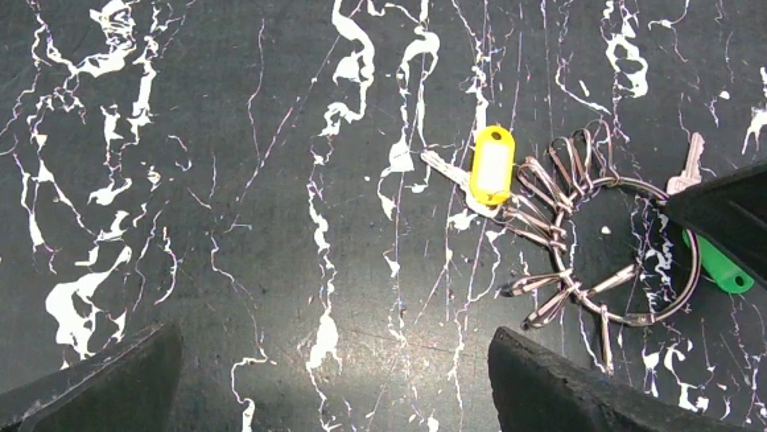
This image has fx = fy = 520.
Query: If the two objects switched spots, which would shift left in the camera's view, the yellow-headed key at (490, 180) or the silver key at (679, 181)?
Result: the silver key
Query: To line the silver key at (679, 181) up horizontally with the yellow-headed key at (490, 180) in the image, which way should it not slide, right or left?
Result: right
